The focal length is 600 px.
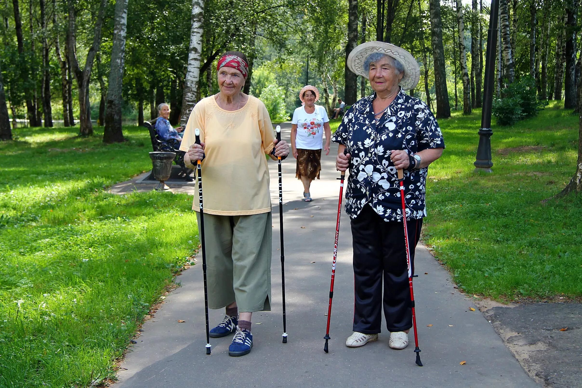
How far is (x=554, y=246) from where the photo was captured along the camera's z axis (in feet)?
22.1

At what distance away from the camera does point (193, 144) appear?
4.30m

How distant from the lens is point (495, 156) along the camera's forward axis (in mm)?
15352

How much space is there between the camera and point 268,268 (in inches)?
181

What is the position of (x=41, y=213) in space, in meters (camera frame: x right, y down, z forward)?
(-4.08, 0.32, 9.81)

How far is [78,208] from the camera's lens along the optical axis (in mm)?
10062

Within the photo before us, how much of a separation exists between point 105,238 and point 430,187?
6.16 metres

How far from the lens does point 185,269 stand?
6773mm

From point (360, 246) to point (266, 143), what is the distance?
107 cm

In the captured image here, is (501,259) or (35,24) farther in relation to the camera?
(35,24)

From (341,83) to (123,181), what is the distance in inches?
2650

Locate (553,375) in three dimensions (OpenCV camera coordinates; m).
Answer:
(1.67, 1.15, 3.82)

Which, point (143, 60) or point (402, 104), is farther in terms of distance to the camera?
point (143, 60)

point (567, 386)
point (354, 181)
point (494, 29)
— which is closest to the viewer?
point (567, 386)

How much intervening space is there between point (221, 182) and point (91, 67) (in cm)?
2372

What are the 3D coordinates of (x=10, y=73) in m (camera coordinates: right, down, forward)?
(-17.66, -7.59, 37.88)

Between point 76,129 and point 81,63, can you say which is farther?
point 81,63

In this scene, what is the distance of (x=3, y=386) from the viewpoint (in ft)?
11.7

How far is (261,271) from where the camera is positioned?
4.52 meters

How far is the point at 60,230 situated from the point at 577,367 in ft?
22.9

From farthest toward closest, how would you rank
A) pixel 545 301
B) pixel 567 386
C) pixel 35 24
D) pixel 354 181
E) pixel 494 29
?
pixel 35 24
pixel 494 29
pixel 545 301
pixel 354 181
pixel 567 386

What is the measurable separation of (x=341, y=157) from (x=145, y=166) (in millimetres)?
12674

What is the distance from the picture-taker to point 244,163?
174 inches
